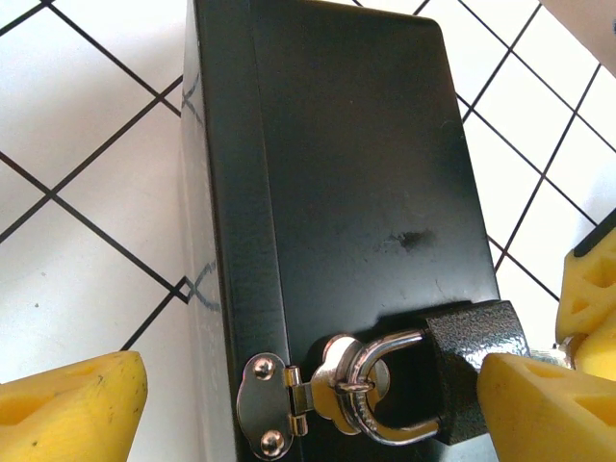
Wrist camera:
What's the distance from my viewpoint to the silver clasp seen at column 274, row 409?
About 8.7 cm
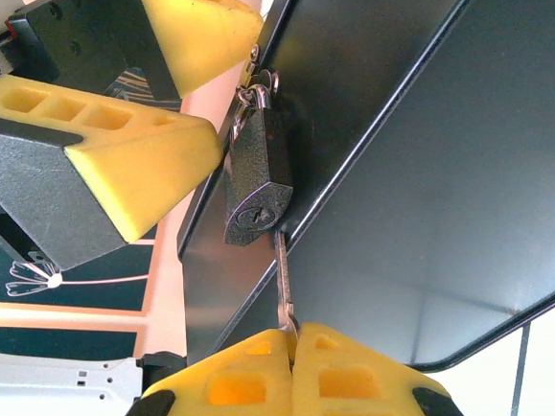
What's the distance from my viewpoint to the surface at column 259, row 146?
About 11.0 cm
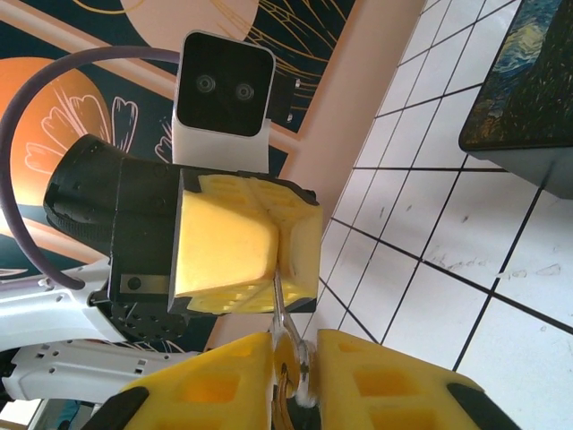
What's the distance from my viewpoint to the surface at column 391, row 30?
About 69.4 cm
